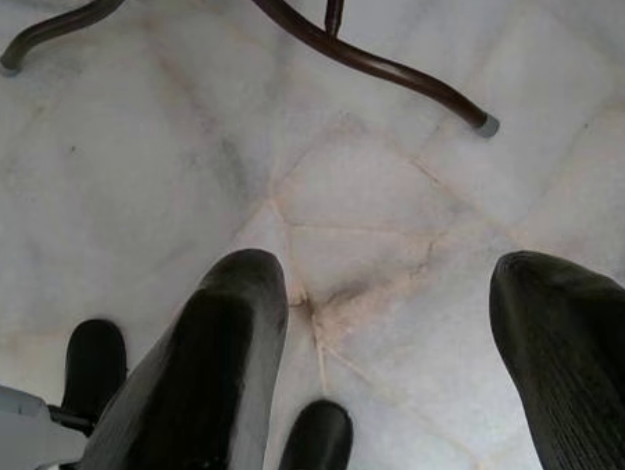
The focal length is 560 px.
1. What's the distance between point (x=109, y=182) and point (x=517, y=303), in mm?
696 mm
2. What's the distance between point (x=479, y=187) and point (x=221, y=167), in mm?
319 mm
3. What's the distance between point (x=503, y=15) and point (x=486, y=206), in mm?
251 mm
